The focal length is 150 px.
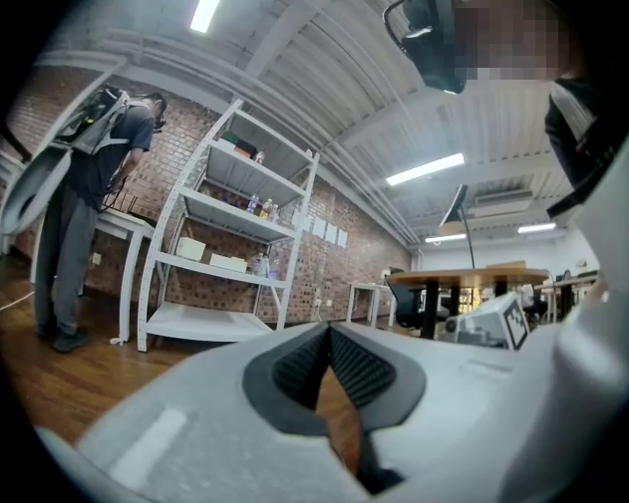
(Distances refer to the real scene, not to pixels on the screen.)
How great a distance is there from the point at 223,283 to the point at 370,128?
217.5 centimetres

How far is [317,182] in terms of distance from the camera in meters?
1.93

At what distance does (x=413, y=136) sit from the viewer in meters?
1.42

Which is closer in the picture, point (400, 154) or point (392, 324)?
point (400, 154)

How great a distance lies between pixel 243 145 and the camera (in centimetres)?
85.1

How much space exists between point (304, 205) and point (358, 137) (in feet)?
3.90

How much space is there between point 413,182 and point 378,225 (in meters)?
1.08

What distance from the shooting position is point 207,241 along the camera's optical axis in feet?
3.70

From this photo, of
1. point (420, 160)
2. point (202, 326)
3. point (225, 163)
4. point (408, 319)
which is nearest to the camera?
point (202, 326)

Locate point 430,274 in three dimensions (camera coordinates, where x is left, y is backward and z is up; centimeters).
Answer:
(-36.9, -40.6, -7.5)

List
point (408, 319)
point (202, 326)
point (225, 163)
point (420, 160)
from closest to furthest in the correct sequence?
point (202, 326), point (225, 163), point (408, 319), point (420, 160)

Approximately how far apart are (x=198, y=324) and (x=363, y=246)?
2.42 meters

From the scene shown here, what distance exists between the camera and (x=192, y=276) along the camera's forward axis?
103.1 cm

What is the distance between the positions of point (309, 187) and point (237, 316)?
1220mm

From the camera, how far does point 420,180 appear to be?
220.6cm

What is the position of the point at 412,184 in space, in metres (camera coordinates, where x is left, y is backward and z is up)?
(-1.791, -2.325, 1.229)

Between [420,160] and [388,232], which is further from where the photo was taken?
[388,232]

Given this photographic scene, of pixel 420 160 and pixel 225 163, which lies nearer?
pixel 225 163

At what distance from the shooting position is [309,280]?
178.0cm

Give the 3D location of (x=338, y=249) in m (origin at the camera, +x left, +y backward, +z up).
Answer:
(-0.341, -2.122, 0.028)

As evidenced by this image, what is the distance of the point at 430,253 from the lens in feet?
12.24

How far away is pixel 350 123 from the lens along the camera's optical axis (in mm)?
1494

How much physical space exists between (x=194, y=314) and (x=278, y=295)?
2.659ft
